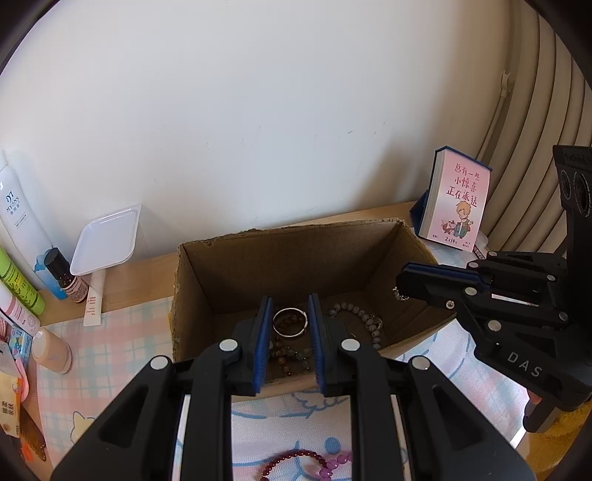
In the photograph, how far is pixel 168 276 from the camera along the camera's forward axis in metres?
0.259

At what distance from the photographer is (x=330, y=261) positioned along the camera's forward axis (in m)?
0.191

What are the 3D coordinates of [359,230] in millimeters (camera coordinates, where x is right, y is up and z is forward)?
(52, 14, 170)

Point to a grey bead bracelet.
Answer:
(366, 322)

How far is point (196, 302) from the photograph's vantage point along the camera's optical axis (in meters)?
0.155

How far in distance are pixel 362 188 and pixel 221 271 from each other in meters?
0.295

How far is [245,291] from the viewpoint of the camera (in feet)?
0.641

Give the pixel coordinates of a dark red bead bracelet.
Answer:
[296,459]

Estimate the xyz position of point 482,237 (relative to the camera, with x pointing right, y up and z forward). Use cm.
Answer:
(38.6, 2.2, 34.1)

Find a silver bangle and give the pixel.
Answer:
(291, 322)

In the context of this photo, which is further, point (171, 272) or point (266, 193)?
point (266, 193)

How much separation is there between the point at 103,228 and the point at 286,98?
269 mm

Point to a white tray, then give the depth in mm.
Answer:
(107, 241), 193 mm

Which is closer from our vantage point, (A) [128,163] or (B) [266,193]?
(A) [128,163]

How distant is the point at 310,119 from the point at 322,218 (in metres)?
0.160

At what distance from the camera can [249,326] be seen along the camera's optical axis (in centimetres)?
9.5

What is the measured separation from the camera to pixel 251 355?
76mm

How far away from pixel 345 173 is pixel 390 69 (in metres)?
0.184

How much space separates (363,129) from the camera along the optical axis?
0.289m

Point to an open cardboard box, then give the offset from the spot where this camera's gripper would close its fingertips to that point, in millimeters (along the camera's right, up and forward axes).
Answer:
[229,266], offset (-46, 21, 35)

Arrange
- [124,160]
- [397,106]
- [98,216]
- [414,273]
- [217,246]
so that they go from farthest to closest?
[397,106] > [98,216] > [124,160] > [217,246] > [414,273]

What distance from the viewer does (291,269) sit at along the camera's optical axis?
188mm
